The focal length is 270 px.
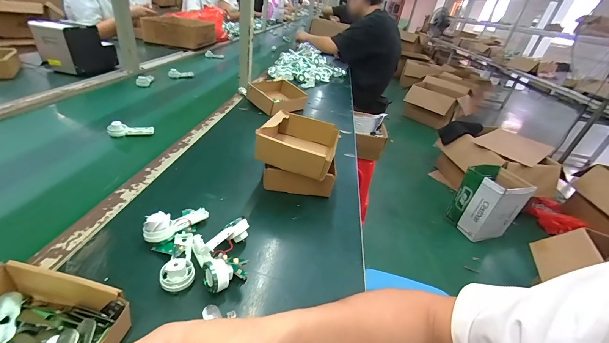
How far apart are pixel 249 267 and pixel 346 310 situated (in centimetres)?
16.6

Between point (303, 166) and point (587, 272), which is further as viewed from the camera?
point (303, 166)

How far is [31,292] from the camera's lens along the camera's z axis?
0.965 feet

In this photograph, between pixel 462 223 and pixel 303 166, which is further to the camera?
pixel 462 223

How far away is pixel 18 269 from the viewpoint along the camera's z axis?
0.28 m

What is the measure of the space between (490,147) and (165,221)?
215.1 cm

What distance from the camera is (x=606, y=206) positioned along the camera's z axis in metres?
1.51

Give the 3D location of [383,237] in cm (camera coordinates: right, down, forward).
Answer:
(46.5, 38.7, 157.3)

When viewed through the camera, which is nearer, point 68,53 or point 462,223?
point 68,53

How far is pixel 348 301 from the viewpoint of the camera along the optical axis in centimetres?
29.1

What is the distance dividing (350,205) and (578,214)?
2.21 m

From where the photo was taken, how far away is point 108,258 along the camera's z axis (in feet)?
1.17

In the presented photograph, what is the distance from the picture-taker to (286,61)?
130.5 cm

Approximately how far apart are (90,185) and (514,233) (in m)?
2.14

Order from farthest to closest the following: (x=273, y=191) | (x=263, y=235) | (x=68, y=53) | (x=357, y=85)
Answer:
(x=357, y=85) → (x=68, y=53) → (x=273, y=191) → (x=263, y=235)

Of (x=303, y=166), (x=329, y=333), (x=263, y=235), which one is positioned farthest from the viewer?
(x=303, y=166)

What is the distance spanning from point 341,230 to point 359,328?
0.23m

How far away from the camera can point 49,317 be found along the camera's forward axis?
0.922ft

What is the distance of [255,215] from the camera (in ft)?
1.54

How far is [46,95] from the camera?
73.2 cm

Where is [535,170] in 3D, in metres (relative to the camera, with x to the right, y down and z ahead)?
(1.461, -0.008, 1.701)

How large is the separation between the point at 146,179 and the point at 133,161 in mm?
129

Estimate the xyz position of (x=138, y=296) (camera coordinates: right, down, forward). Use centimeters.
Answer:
(-20.3, 15.3, 33.0)
